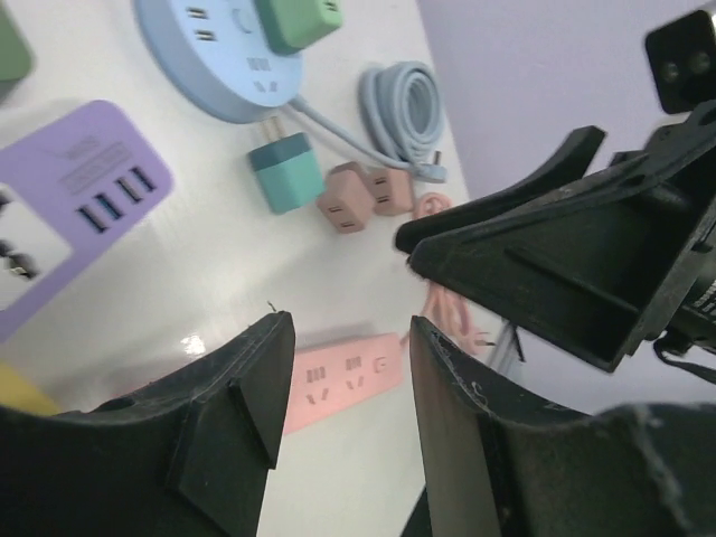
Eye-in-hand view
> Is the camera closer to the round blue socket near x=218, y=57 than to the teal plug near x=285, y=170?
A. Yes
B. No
A
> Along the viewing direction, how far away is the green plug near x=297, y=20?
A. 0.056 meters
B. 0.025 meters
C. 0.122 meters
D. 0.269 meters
D
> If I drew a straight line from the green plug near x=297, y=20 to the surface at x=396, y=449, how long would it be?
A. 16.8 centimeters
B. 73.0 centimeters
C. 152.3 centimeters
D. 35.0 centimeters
D
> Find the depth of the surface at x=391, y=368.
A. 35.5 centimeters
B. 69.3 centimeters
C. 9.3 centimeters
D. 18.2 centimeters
A
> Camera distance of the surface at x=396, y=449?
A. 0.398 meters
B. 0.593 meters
A
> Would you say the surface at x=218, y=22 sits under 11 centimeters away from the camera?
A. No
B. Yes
A
